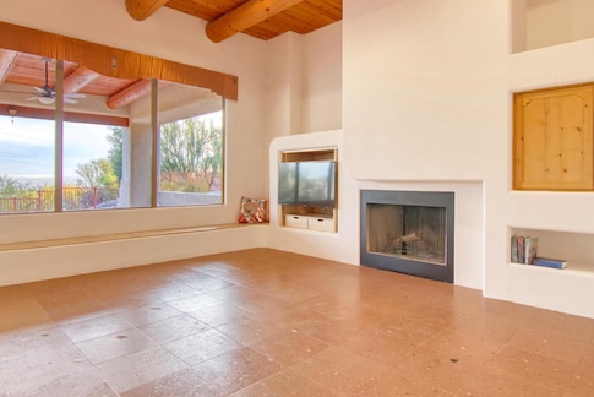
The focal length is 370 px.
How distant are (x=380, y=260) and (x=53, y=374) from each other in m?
3.45

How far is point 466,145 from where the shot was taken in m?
3.57

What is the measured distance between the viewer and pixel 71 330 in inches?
112

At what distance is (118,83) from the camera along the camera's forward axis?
16.9 ft

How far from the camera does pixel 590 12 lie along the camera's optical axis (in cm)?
332

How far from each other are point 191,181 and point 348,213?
2616 mm

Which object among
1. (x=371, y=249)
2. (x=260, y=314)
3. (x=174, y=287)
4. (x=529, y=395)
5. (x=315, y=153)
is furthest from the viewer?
(x=315, y=153)

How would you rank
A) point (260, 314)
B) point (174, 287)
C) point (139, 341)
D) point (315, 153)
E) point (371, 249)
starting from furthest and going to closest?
point (315, 153)
point (371, 249)
point (174, 287)
point (260, 314)
point (139, 341)

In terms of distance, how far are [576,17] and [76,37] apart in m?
5.54

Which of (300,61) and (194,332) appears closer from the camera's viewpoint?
(194,332)

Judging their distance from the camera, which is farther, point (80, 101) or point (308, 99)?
point (308, 99)

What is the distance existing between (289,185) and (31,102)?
3482 mm

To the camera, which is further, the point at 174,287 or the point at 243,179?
the point at 243,179

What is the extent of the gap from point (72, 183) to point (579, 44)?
5.63m

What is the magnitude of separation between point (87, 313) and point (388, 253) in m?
3.35

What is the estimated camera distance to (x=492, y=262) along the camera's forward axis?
11.5 feet

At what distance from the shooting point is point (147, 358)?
2.40 m

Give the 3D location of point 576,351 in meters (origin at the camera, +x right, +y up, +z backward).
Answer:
(1.83, -0.99, -2.47)

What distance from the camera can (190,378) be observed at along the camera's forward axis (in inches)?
85.2

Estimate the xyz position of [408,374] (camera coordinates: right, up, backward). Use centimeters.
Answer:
(64, -100, -218)

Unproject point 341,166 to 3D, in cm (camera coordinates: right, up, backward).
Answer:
(61, 45, -505)

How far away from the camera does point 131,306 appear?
10.9 feet

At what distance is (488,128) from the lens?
3.43m
